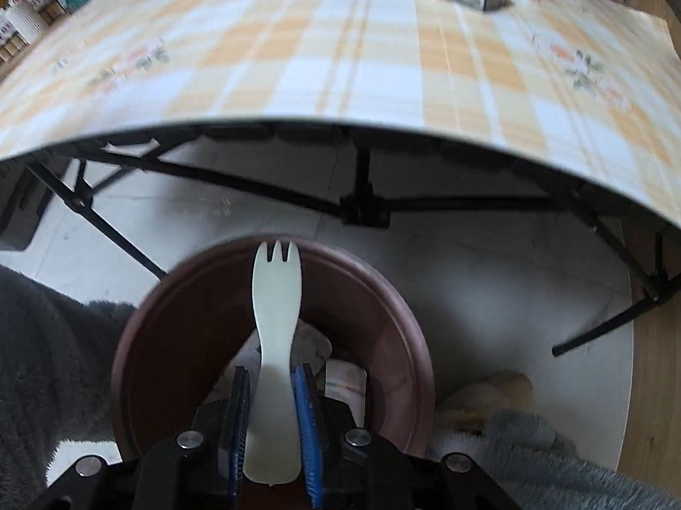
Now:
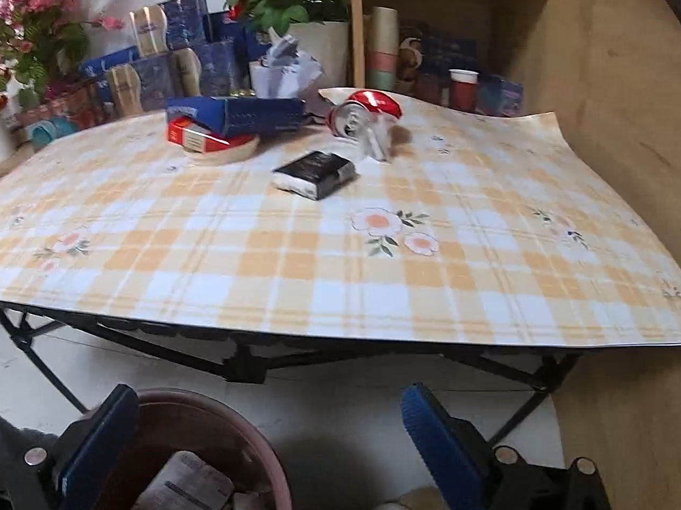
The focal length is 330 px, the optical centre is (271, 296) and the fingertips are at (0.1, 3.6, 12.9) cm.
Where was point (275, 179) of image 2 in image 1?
out of view
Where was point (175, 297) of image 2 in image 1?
[336, 87]
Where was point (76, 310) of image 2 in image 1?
[164, 121]
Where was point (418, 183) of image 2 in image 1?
[578, 31]
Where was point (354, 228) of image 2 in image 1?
[541, 52]
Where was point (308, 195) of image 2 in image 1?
[472, 3]
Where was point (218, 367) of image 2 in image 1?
[335, 208]
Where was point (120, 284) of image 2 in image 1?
[232, 80]
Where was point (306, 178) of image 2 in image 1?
out of view
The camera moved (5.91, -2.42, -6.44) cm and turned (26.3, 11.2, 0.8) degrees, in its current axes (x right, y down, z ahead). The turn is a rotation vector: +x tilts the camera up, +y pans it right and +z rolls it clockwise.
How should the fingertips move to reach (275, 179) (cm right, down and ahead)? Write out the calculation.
Match in image 1: out of view, so can't triangulate
Estimated depth ≈ 27.3 cm
Right of the camera ≈ 0.3 cm
Down from the camera ≈ -10.2 cm
Offset = (right, down, depth) − fingertips = (0.3, -10.2, 27.3) − (0.1, 3.6, 12.9) = (0.2, -13.8, 14.4) cm
Between the fingers? no
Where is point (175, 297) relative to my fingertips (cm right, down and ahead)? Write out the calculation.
Match in image 1: (336, 87)
Lens distortion: too large to triangulate
Estimated depth ≈ 19.5 cm
Right of the camera ≈ -5.9 cm
Down from the camera ≈ 0.0 cm
Offset = (right, down, depth) − fingertips = (-5.9, 0.0, 19.5) − (0.1, 3.6, 12.9) = (-6.0, -3.6, 6.6) cm
Between the fingers? no
